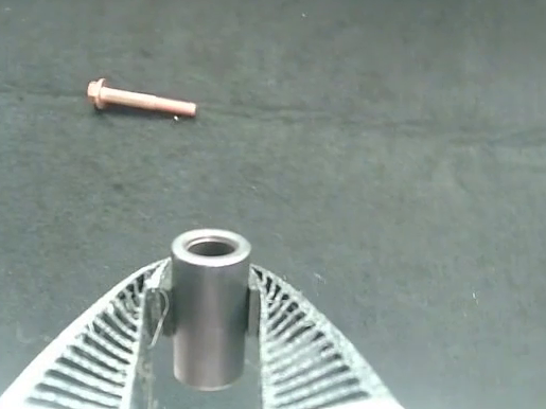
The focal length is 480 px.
<question>Can you estimate how long the dark grey metal sleeve is, in centimeters? Round it. Tell me briefly.</question>
<answer>Roughly 4 cm.</answer>
<question>How wide is the dark grey metal sleeve, for grasping purposes, in centimeters? Round it. Tell me briefly.</question>
<answer>Something like 2 cm.</answer>
<question>How far from the camera would you say the dark grey metal sleeve is, in centimeters? Round it. Answer in a sentence.</question>
<answer>It's about 12 cm away.</answer>
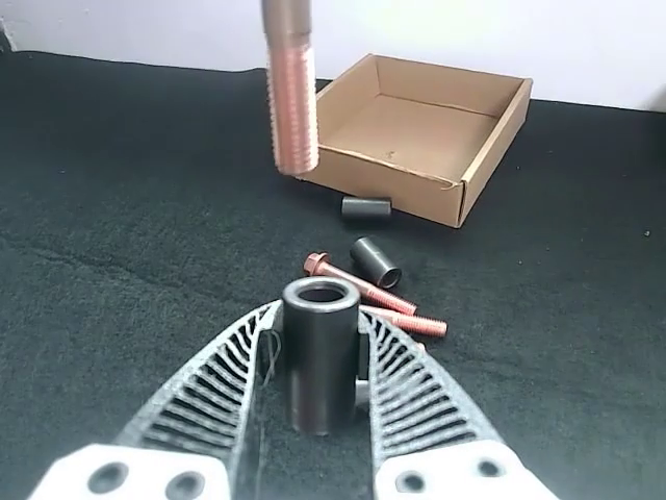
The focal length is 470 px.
<question>Can you estimate how long the dark sleeve is, in centimeters? Round it. Tell me briefly.</question>
<answer>Roughly 4 cm.</answer>
<question>How wide is the dark sleeve, for grasping purposes, in centimeters? Round it. Tell me briefly.</question>
<answer>Something like 2 cm.</answer>
<question>How far from the camera would you say the dark sleeve is, in centimeters? Round it. Answer in a sentence.</question>
<answer>It's about 12 cm away.</answer>
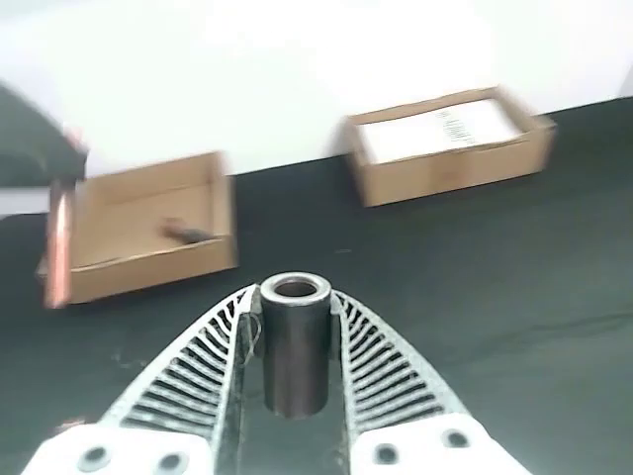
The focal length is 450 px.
<question>Can you estimate how long the sleeve is, in centimeters? Round it. Tell me briefly.</question>
<answer>Roughly 4 cm.</answer>
<question>How wide is the sleeve, for grasping purposes, in centimeters? Round it. Tell me briefly.</question>
<answer>Something like 2 cm.</answer>
<question>How far from the camera would you say the sleeve is, in centimeters? Round it. Answer in a sentence.</question>
<answer>It's about 12 cm away.</answer>
